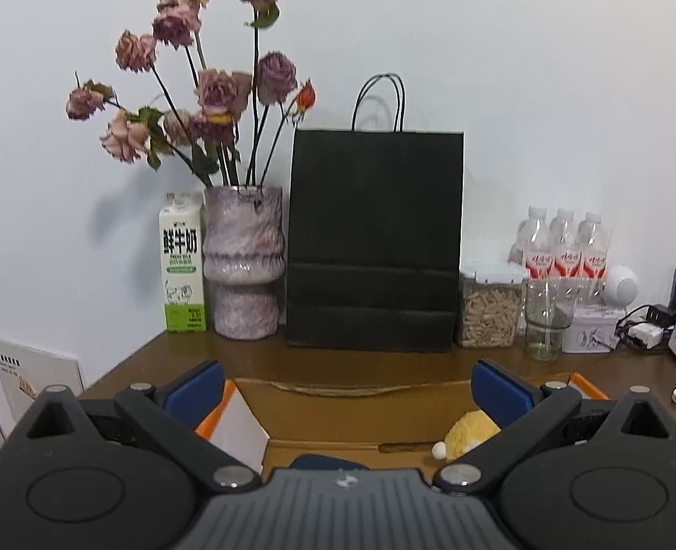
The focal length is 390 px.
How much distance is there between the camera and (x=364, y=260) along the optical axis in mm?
576

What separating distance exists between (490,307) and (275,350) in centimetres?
34.0

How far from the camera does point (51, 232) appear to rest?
2.449 ft

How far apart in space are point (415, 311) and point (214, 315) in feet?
1.095

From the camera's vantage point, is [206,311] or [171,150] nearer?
[171,150]

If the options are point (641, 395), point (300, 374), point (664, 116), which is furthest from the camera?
point (664, 116)

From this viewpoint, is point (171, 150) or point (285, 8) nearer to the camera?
point (171, 150)

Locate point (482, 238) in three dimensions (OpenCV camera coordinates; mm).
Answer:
(259, -65, 662)

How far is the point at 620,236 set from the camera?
2.062ft

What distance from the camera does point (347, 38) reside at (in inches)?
24.00

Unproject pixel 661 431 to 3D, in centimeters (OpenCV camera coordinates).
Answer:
(7.4, 3.7, 6.1)

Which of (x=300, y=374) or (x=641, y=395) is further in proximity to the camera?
(x=300, y=374)

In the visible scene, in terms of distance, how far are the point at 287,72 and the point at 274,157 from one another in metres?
0.205

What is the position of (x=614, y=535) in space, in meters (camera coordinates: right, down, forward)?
(0.040, 0.039, 0.036)

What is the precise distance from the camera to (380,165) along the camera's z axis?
1.810 ft

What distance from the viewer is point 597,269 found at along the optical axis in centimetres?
60.0

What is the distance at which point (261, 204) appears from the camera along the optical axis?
0.573m

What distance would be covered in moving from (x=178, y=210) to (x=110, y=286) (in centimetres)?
30.8

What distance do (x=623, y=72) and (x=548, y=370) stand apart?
624 mm

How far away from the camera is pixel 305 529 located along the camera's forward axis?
4.7cm

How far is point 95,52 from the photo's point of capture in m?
0.648

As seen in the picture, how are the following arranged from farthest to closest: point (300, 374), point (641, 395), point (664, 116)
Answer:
point (664, 116) → point (300, 374) → point (641, 395)

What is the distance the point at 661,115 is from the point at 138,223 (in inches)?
44.81
